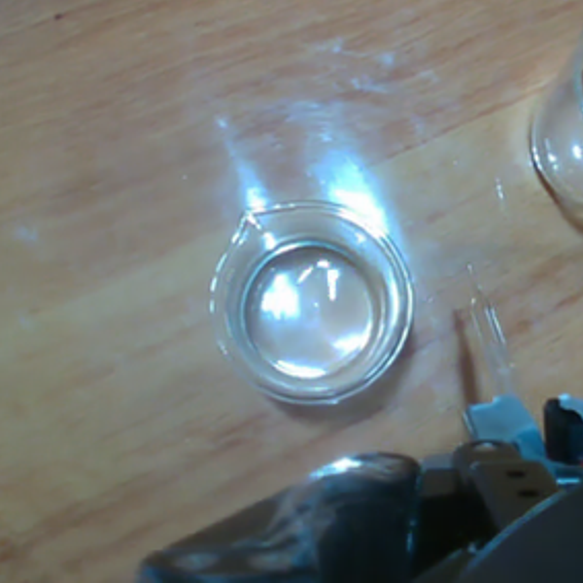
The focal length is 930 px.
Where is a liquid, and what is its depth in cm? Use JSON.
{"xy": [312, 303], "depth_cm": 41.0}
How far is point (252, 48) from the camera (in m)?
0.430
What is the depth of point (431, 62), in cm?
43.1
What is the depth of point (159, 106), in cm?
42.5
